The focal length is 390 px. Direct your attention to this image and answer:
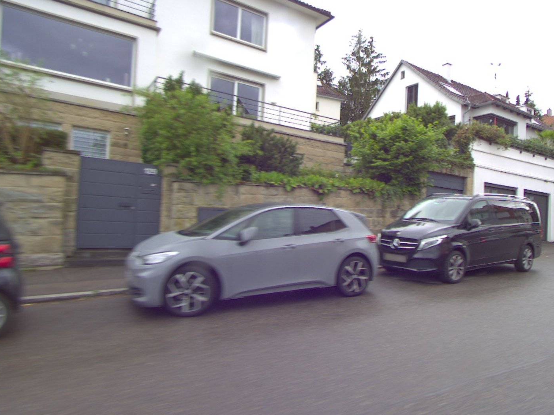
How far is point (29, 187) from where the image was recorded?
8.31m

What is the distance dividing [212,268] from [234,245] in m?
0.46

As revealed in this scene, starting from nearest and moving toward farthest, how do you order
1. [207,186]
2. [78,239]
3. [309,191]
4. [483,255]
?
[483,255] < [78,239] < [207,186] < [309,191]

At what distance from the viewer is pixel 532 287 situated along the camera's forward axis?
23.4 ft

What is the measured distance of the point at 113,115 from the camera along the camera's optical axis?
13.5 meters

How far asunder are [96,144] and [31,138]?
15.8 ft

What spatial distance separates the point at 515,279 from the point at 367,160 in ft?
24.3

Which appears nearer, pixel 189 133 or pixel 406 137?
pixel 189 133

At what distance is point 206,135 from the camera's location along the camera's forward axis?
10.1 m

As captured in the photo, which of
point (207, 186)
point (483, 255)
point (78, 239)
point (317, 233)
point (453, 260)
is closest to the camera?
point (317, 233)

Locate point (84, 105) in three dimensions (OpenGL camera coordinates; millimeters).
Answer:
(-6140, 3148, -13122)

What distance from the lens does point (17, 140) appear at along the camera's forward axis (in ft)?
28.6

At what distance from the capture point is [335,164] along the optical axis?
1625 centimetres

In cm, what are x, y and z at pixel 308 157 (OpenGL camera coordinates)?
(129, 193, -1547)

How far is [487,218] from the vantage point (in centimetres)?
860

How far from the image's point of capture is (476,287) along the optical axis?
7.10m

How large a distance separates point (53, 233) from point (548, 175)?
71.0 feet

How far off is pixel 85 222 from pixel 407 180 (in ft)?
33.3

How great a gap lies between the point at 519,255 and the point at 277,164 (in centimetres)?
703

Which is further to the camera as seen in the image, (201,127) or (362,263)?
(201,127)

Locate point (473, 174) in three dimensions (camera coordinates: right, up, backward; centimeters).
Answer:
(819, 133, -1554)

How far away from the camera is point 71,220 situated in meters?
8.83

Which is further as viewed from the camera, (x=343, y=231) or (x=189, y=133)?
(x=189, y=133)
